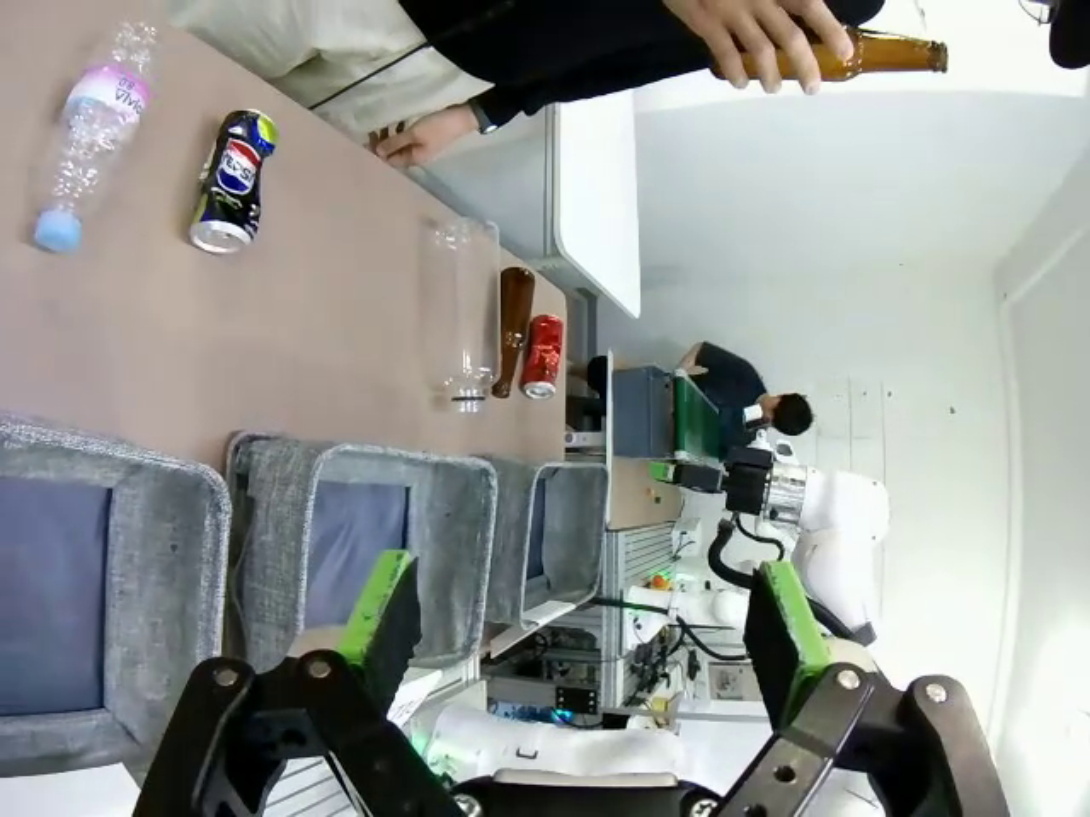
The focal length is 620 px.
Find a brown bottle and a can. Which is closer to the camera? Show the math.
Brown bottle: pixel (516, 281), depth ≈ 89.8 cm
Can: pixel (229, 205), depth ≈ 40.9 cm
Depths: 40.9 < 89.8
Closer: can
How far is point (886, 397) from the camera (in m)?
2.943
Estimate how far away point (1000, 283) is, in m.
2.621
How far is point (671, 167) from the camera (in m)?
2.307
